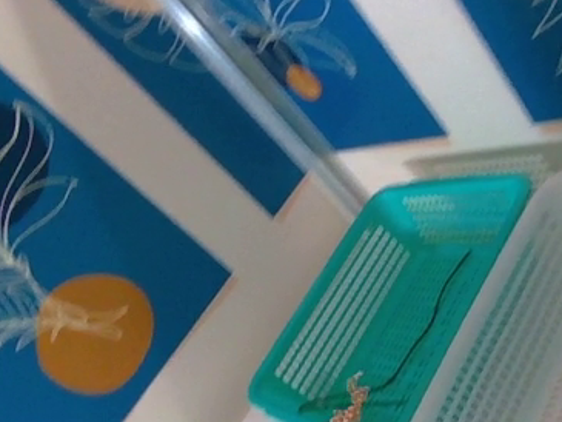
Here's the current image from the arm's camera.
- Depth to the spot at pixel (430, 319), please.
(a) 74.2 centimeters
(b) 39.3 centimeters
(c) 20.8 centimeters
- (a)
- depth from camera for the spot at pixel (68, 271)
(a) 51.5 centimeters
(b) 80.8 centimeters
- (b)
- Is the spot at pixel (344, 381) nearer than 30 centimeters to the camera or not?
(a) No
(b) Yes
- (a)
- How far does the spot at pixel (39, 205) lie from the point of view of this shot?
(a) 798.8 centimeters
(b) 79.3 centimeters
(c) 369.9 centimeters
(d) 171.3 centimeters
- (b)
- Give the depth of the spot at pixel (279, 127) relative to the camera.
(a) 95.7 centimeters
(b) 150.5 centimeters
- (a)
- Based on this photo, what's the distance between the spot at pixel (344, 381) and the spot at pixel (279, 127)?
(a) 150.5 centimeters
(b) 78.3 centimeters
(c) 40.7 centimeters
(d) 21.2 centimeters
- (c)
